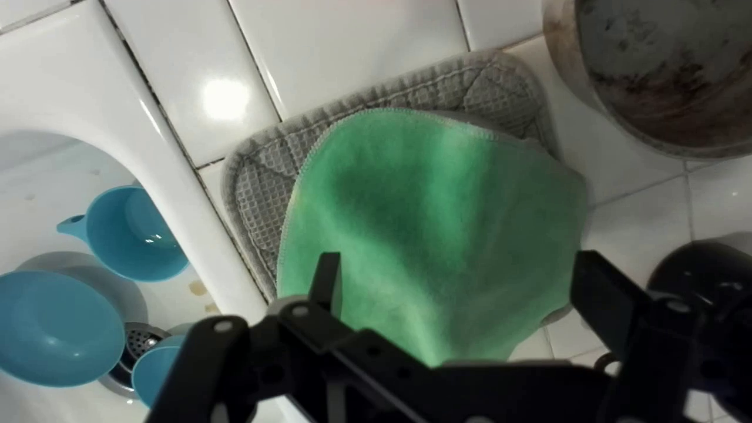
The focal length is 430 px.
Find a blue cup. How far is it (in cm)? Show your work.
Pixel: (138, 235)
Opposite edges: (94, 200), (153, 281)
Apparent size = sqrt((153 - 94)**2 + (281 - 200)**2) = 100 px
True size ~ 8.9 cm
Depth = focal length * true size / apparent size = 430 * 8.9 / 100 = 38.3 cm
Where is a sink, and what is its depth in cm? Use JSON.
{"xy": [158, 171], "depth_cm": 24.0}
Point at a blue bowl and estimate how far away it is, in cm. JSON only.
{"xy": [59, 329], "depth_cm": 45.7}
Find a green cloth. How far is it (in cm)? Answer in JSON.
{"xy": [382, 235], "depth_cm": 21.0}
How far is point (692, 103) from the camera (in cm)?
25.0
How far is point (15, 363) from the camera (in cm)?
45.1
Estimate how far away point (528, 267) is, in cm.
22.9
